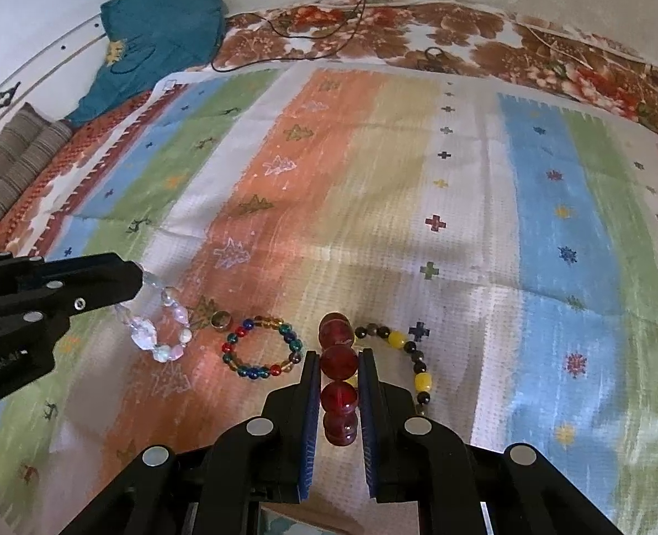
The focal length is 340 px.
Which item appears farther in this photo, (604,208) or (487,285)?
(604,208)

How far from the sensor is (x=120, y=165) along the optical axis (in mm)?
475

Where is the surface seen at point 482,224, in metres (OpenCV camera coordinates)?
(0.149, -0.042, 0.305)

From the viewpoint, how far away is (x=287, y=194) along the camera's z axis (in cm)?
36.4

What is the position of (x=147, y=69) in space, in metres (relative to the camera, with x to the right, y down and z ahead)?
(-0.444, -0.483, 0.634)

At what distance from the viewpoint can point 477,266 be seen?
27.8cm

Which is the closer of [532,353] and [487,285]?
[532,353]

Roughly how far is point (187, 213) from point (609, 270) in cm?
46.5

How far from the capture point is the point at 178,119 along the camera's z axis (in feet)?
1.710

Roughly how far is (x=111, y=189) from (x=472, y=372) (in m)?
0.528

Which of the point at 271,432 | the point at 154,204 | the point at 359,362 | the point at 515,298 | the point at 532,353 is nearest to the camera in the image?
the point at 271,432

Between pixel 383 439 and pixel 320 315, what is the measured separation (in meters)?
0.204

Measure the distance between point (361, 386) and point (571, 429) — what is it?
0.711ft

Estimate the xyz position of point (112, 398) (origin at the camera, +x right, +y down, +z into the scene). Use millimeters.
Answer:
(-196, 114, 243)

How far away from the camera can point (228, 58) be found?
65.2cm

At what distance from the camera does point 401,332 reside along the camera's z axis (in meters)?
0.257

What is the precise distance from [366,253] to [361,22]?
0.665 m

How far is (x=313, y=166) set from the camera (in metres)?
0.386

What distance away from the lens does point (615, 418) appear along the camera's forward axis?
0.598ft

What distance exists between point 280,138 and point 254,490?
0.429 m

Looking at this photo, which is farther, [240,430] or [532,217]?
[532,217]

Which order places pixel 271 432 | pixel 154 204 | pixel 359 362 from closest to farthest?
pixel 271 432 → pixel 359 362 → pixel 154 204

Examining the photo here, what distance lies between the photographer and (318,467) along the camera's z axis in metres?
0.209
